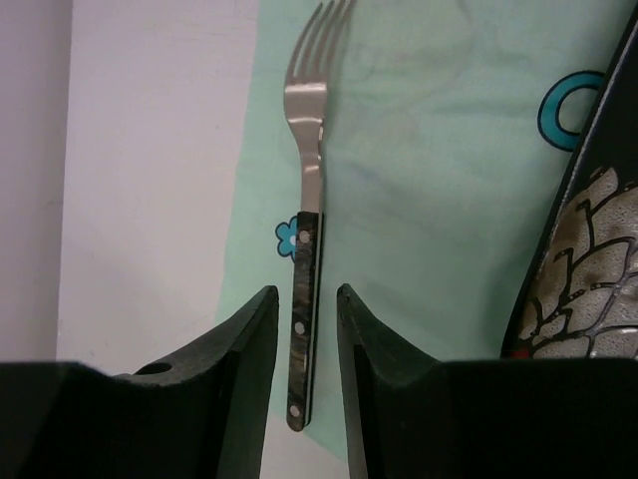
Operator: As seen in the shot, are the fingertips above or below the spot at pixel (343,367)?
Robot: above
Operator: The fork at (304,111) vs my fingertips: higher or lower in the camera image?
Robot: higher
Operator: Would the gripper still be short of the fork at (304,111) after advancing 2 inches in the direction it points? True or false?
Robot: true
